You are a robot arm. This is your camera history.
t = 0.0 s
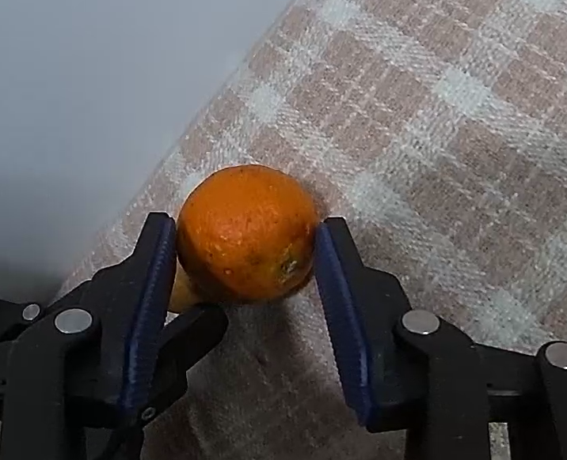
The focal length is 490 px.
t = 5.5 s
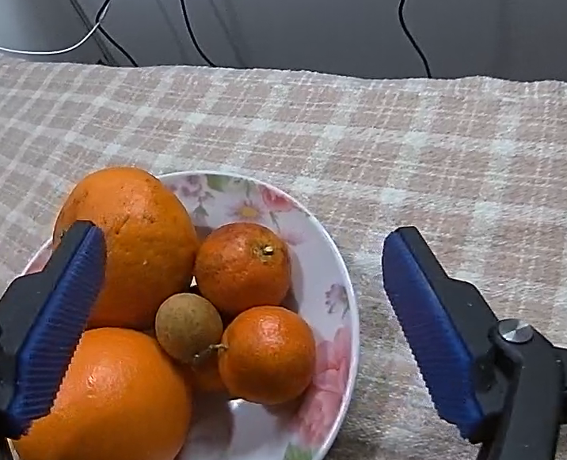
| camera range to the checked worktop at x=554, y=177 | 21.6 cm. |
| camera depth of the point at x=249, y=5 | 47.9 cm. |
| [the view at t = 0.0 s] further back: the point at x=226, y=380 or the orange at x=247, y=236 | The point at x=226, y=380. |
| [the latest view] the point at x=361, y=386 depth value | 19.6 cm. |
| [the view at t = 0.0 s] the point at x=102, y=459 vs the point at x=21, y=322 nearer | The point at x=102, y=459. |
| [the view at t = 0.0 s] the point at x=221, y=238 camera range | 11.5 cm. |
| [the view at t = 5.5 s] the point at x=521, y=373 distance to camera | 7.3 cm. |
